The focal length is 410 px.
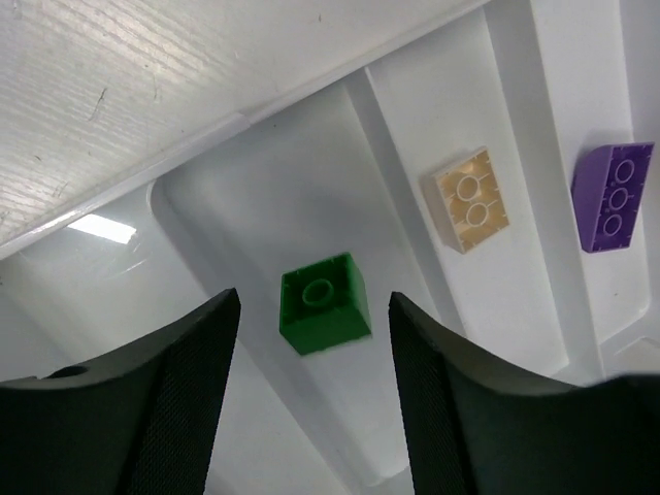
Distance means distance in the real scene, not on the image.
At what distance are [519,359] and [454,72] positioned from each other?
0.201 metres

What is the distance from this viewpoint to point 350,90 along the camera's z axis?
19.1 centimetres

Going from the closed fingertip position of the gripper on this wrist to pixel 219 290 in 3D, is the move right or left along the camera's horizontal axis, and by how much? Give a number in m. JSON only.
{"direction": "left", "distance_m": 0.050}

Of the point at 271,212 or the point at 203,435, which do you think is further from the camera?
the point at 271,212

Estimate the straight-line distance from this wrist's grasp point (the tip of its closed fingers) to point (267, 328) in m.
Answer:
0.082

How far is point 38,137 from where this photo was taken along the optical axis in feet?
0.551

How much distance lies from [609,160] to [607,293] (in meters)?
0.116

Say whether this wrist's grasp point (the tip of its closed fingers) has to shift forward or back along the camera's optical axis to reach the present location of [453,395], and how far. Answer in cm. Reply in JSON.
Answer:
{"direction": "back", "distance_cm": 7.0}

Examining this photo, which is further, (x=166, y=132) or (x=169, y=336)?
(x=166, y=132)

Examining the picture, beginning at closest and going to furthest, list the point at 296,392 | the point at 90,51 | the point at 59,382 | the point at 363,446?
the point at 59,382
the point at 90,51
the point at 296,392
the point at 363,446

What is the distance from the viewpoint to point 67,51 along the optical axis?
16.1 centimetres

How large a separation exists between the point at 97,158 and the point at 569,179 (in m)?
0.260

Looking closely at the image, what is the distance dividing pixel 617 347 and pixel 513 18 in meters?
0.250

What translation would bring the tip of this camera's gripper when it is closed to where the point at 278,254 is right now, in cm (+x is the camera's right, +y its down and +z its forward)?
(-2.0, -1.6, 6.1)

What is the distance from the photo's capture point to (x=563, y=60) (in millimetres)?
219

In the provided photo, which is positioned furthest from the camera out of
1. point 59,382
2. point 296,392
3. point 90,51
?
point 296,392

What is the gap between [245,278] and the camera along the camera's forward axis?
0.210m

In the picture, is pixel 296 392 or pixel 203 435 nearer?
pixel 203 435

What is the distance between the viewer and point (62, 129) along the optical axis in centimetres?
16.9

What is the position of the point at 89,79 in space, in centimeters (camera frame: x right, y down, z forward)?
(-10.0, -7.1, 16.6)

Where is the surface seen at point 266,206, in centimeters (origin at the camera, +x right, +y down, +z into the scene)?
(-3.1, -2.2, 20.1)

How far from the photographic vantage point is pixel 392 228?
0.732 feet

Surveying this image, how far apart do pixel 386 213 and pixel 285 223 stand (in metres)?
0.055

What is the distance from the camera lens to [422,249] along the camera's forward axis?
0.759ft

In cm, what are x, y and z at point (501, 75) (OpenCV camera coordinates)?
(9.1, -9.2, 21.1)

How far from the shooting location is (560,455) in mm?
49

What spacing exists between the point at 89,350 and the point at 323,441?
0.151 metres
